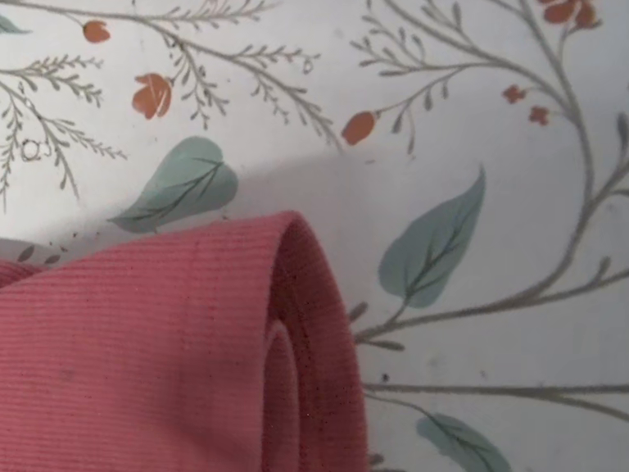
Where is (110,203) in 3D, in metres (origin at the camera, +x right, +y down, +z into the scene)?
(-0.053, -0.008, 0.139)

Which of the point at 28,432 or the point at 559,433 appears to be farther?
the point at 559,433

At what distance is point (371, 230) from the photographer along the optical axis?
14.3 cm

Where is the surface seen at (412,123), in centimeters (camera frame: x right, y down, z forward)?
(2.0, -2.5, 14.5)

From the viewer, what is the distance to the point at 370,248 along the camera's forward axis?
5.61 inches

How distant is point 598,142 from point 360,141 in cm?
4.8

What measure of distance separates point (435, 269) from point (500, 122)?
0.034 meters

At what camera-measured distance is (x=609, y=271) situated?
145 millimetres

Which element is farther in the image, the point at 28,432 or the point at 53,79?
the point at 53,79

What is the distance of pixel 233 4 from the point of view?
0.473 feet

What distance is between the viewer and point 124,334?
11.5 centimetres

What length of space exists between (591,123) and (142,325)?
0.349 feet

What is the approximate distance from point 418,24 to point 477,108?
0.023m

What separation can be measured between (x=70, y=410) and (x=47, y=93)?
0.081 m

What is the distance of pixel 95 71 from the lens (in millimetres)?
141

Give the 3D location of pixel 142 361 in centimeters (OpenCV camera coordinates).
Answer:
(-3.6, 2.6, 11.4)

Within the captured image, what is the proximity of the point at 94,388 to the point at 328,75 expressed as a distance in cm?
9.0

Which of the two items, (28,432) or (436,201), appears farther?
(436,201)

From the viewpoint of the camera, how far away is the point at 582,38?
148mm

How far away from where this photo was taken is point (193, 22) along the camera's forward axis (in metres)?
0.143

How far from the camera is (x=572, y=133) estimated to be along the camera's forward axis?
14.6cm
